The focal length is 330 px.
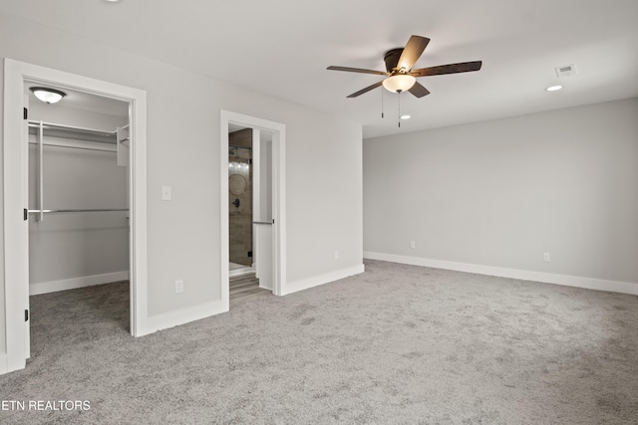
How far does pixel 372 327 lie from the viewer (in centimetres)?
303

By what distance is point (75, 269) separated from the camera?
451cm

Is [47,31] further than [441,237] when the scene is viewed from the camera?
No

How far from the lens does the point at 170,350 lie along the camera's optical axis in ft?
8.41

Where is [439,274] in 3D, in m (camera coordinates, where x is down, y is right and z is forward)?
(0.99, 1.92, 5.30)

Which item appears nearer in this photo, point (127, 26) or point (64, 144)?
point (127, 26)

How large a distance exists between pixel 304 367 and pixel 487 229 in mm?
4161

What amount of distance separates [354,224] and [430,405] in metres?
3.58

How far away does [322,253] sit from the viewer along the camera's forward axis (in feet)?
15.6

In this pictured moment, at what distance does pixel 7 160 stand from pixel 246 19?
1.89 m

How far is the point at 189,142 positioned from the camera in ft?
10.6

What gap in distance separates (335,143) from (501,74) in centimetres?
231

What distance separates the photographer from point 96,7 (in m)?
2.18

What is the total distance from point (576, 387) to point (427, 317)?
4.50 feet

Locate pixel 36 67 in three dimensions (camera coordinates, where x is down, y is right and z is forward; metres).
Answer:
(-1.03, -2.00, 2.35)

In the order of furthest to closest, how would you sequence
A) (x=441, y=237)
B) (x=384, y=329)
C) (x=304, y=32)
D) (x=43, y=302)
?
(x=441, y=237), (x=43, y=302), (x=384, y=329), (x=304, y=32)

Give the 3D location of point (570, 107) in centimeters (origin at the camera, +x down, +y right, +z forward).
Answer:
(-143, 345, 455)

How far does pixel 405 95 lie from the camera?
398 cm

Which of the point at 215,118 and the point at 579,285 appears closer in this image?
the point at 215,118

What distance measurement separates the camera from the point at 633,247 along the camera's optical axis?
4.18 metres

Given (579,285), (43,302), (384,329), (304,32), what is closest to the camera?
(304,32)

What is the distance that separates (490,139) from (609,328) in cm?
311

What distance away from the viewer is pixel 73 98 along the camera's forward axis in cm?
411
